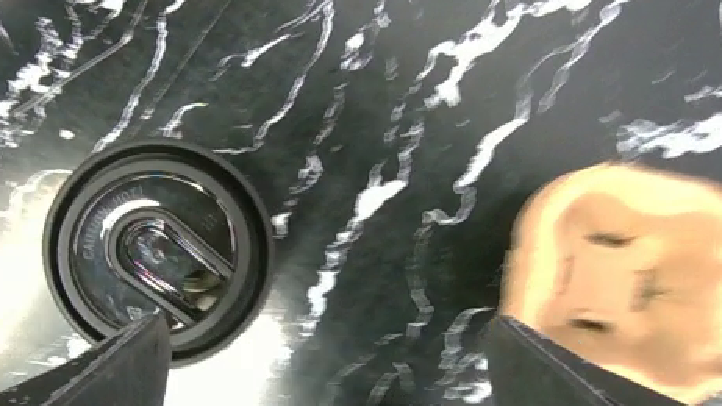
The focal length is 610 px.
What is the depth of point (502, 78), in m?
0.336
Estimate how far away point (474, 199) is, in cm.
33.7
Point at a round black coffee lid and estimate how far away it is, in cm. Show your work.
Location: (157, 227)
Opposite edges: (48, 217), (270, 277)
Size in pixels = √((270 - 48)² + (277 - 217)²) = 230 px
Real size ≈ 8.6 cm
Depth = focal length × real size / size in pixels = 610 × 8.6 / 230 = 22.8 cm
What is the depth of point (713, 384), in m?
0.277
